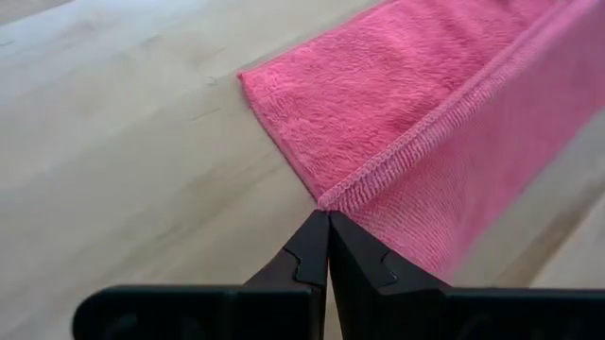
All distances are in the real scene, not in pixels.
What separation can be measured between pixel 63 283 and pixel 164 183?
6.5 cm

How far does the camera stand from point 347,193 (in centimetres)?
13.2

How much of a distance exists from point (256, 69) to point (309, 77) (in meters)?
0.035

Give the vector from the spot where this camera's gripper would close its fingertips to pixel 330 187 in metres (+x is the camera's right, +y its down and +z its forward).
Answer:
(0.005, -0.011, 0.070)

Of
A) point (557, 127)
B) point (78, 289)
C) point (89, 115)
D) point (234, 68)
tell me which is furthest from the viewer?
point (557, 127)

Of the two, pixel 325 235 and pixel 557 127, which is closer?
pixel 325 235

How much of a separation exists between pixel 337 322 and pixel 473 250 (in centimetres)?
9.8

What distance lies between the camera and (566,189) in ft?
0.725

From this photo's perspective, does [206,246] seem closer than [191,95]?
Yes

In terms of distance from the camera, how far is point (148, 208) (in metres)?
0.162

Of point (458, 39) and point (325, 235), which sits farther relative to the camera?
point (458, 39)

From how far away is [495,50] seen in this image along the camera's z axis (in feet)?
0.771

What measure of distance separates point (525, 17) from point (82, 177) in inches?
13.34

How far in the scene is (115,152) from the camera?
0.545 feet

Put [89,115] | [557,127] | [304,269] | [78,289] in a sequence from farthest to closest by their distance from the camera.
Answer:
[557,127] → [89,115] → [78,289] → [304,269]

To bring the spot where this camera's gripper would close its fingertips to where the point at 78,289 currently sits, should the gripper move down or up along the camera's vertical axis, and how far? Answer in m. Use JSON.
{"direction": "down", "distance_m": 0.037}

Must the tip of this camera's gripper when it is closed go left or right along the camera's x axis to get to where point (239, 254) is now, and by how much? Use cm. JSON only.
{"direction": "left", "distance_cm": 4.5}

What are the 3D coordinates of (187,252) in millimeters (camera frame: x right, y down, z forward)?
(-62, 42, 160)

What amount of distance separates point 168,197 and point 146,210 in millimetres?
13

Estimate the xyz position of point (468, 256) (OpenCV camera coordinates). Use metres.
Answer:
(0.103, 0.053, 0.192)

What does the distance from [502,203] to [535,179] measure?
38 mm

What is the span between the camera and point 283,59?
0.202 metres

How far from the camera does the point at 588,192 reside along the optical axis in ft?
0.737

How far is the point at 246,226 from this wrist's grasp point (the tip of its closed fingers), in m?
0.074

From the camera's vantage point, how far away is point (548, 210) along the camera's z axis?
213 millimetres

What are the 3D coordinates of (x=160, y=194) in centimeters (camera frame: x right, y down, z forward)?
(-7.8, 1.1, 16.5)

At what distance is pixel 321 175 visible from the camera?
183 mm
